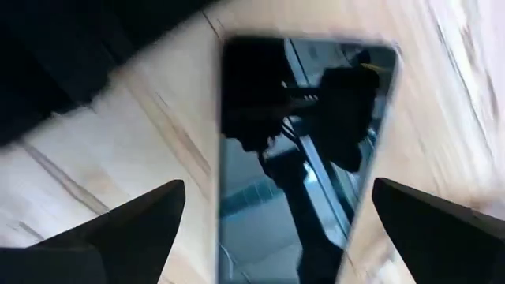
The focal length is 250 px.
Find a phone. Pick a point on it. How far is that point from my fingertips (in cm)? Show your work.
Where the fingertips would meet: pixel (278, 186), depth ≈ 10.9 cm
Phone: pixel (305, 86), depth ≈ 11.0 cm
Ahead = object depth - fingertip depth = 11.0 - 10.9 = 0.1 cm
Right of the fingertips ≈ 1.2 cm
Down from the fingertips ≈ -4.3 cm
Straight-line distance = √(ahead² + right² + down²) = √(0.1² + 1.2² + (-4.3)²) = 4.5 cm
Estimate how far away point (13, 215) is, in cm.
13.3
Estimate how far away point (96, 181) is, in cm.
12.6
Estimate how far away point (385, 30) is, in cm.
10.2
